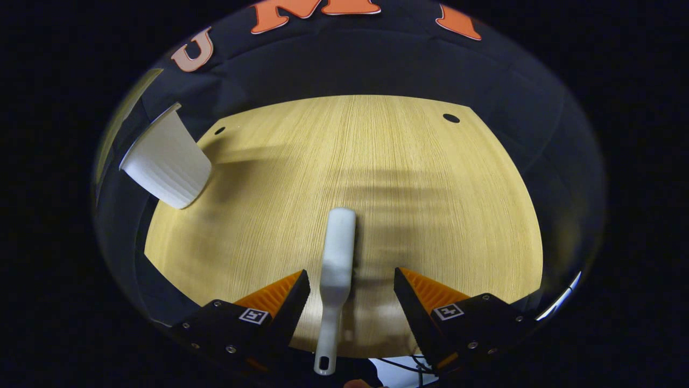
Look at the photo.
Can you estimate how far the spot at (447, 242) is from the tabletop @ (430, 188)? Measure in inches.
4.1 in
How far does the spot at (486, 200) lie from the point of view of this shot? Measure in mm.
237 mm
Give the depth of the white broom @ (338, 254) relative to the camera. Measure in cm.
18.4 cm
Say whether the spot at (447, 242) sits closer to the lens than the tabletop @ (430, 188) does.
Yes
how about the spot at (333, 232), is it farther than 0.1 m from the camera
Yes
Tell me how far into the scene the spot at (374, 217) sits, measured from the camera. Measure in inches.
9.7 in
